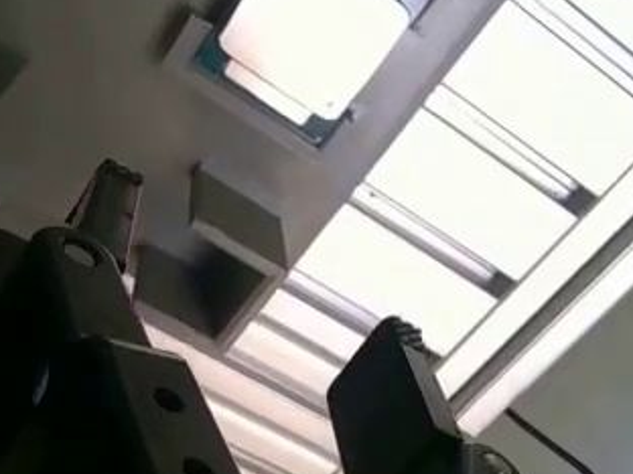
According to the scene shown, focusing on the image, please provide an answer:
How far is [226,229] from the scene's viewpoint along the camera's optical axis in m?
0.231

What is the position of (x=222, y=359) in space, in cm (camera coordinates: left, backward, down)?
(3.6, -30.0, 4.7)

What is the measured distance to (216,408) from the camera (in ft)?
1.016

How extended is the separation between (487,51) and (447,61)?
17 mm

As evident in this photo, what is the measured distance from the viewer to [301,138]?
24.5 cm

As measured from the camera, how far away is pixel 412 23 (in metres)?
0.234

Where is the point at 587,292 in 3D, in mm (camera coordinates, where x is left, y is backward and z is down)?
(-97, -300, 21)

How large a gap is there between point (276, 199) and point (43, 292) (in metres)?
0.168

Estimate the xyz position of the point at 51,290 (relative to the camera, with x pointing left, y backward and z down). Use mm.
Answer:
(33, -97, 7)

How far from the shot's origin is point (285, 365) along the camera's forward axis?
11.96 inches

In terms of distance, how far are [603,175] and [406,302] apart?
7.8 cm

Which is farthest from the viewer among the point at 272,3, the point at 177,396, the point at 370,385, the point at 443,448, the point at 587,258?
the point at 587,258

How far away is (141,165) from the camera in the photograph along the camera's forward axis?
25.3 centimetres

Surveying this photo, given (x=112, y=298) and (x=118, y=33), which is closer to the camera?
(x=112, y=298)

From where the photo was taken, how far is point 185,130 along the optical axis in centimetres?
25.0

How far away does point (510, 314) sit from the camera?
303 mm

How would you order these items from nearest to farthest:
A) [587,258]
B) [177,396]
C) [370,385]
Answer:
[177,396] → [370,385] → [587,258]

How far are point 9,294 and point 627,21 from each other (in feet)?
0.723

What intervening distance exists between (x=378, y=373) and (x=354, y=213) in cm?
13.6

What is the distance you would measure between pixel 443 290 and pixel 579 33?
9.5cm

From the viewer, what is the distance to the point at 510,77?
264mm

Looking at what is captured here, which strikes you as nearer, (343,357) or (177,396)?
(177,396)

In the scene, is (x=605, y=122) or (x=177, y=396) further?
(x=605, y=122)
